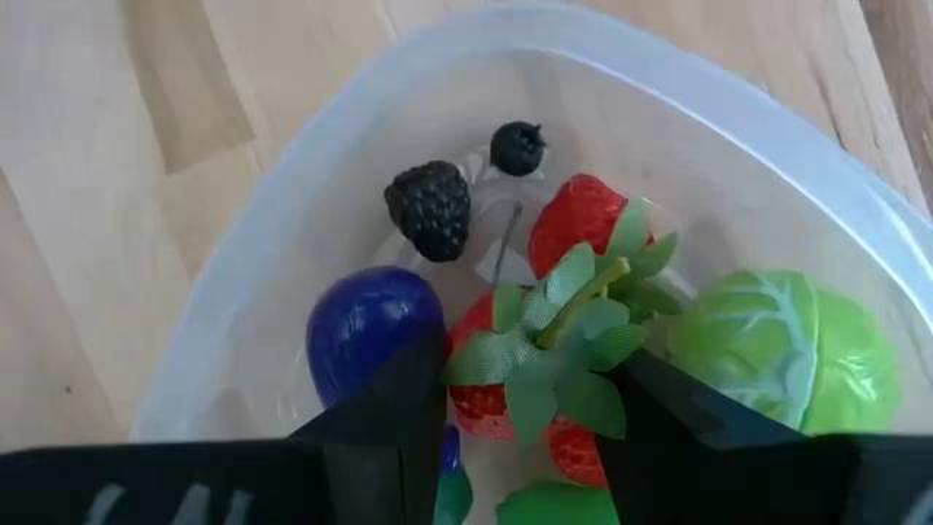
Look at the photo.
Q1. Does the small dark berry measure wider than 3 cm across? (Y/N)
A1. N

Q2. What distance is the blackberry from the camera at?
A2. Its depth is about 12.4 cm.

